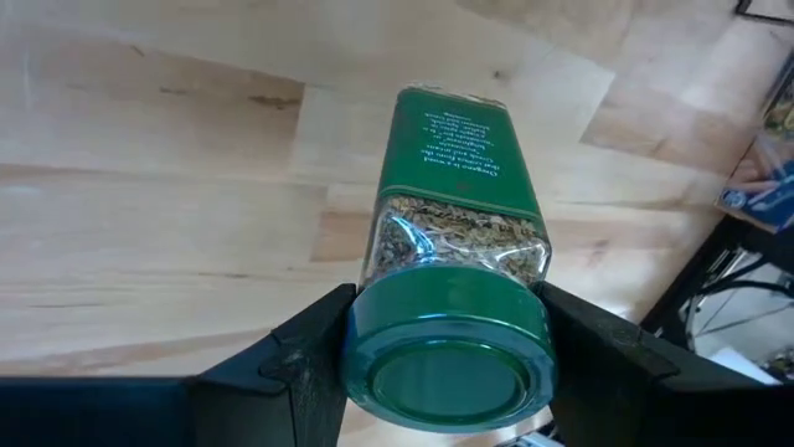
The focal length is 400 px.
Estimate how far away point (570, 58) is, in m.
0.208
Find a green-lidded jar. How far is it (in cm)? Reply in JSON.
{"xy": [453, 298], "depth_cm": 7.5}
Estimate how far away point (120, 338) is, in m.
0.178
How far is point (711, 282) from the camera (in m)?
0.476
